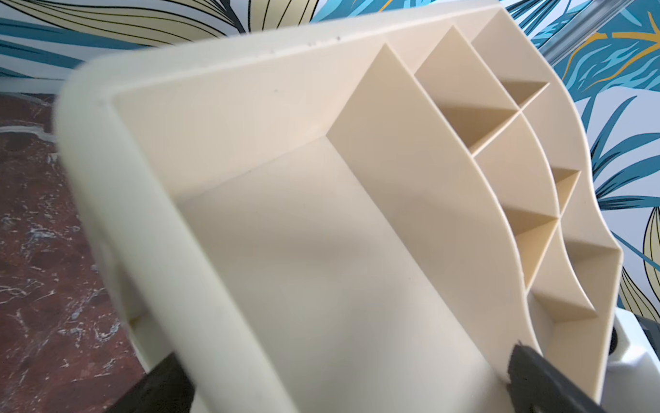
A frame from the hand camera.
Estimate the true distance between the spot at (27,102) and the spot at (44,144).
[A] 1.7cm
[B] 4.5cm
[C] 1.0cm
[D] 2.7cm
[B] 4.5cm
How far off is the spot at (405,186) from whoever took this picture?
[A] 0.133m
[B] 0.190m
[A] 0.133m
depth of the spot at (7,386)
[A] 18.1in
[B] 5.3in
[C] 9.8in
[C] 9.8in
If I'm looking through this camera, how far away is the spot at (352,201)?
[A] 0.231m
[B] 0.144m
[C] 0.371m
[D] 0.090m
[B] 0.144m
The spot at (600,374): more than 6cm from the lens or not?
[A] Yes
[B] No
[A] Yes
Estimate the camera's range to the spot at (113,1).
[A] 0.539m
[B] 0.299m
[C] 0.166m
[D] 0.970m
[B] 0.299m
